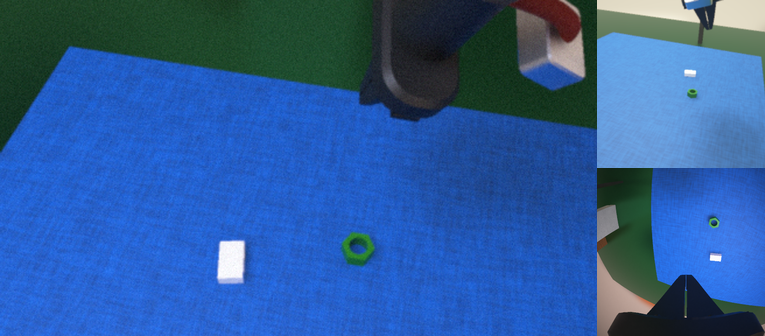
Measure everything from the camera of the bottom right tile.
### depth check: the block at (715, 256) vs the spot at pixel (747, 235), which is farther
block at (715, 256)

### please estimate depth for the nut at (712, 224)
I need it in meters. Digits only.
0.291

### Report the depth value at the spot at pixel (696, 199). I need it in meters. Digits only.
0.269

